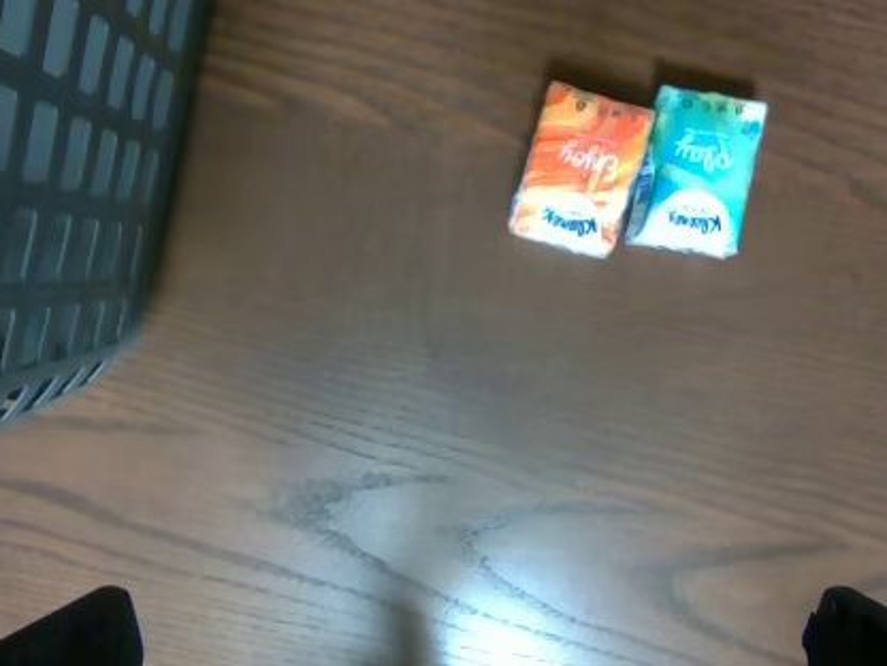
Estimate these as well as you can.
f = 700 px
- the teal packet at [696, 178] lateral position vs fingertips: 0.11 m to the right
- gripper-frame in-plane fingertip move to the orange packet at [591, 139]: 0.06 m to the right; 0.03 m up
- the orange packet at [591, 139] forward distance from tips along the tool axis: 0.28 m
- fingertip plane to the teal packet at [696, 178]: 0.26 m
